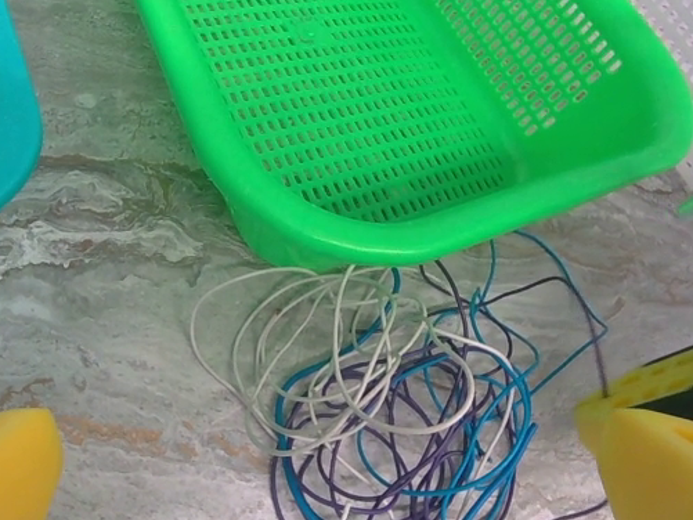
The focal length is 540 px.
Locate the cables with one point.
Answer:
[383,455]

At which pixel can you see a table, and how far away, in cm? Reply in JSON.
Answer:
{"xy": [121, 320], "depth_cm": 23.2}

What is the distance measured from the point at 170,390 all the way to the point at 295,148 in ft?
0.471

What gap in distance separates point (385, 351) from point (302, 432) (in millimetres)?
57

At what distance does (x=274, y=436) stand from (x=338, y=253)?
0.338 ft

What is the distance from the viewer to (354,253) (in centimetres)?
17.4

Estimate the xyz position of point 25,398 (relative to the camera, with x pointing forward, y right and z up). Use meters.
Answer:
(0.207, -0.125, -0.054)

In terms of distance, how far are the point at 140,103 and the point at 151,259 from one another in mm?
93

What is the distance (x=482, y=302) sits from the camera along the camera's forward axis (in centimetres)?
30.2

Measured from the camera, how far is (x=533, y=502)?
10.36 inches

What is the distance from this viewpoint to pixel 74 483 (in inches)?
7.94

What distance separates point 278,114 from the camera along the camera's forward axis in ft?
0.999

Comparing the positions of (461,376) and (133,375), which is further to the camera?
(461,376)

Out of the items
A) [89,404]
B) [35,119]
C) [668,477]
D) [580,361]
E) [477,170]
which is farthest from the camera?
[477,170]

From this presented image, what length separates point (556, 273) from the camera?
0.331m

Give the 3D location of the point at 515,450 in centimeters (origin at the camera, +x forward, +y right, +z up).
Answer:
(25.6, 7.7, -8.7)

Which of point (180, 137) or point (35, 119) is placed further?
point (180, 137)

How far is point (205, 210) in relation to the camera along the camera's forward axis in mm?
268

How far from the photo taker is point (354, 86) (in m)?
0.333
